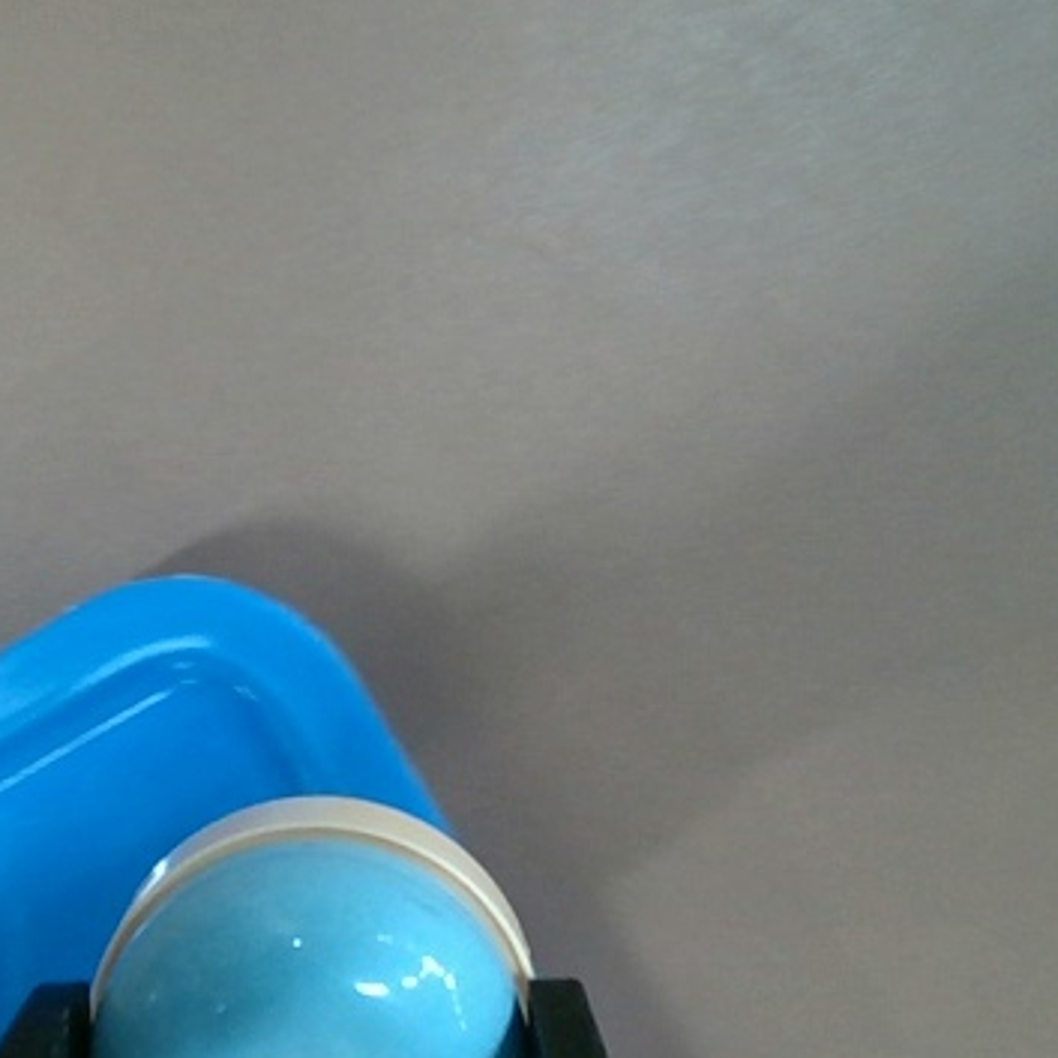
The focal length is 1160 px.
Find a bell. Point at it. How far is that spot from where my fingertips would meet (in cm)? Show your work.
Where the fingertips would meet: pixel (305, 1032), depth: about 16.4 cm
Bell: pixel (301, 1011), depth: about 13.4 cm
Forward = object depth - fingertip depth = 13.4 - 16.4 = -3.0 cm
Right of the fingertips: about 0.1 cm
Down from the fingertips: about -1.3 cm
Straight-line distance = sqrt(forward^2 + right^2 + down^2) = sqrt((-3.0)^2 + 0.1^2 + (-1.3)^2) = 3.3 cm
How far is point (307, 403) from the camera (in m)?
0.23
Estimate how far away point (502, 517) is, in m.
0.24
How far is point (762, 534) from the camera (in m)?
0.24
